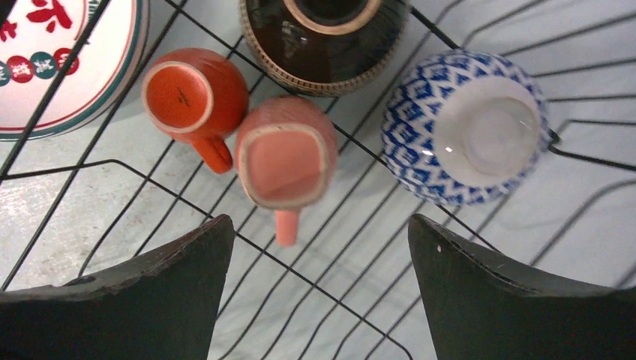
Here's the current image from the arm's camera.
Would tapping the orange cup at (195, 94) from the left move it closer to the middle of the image?
Yes.
If the photo were flipped vertically, which side would the plate at (45, 24) be on, left or right?
Left.
If I widen the canvas only on the side opposite where the orange cup lies relative to the gripper, do I extend the left or right edge?
Right.
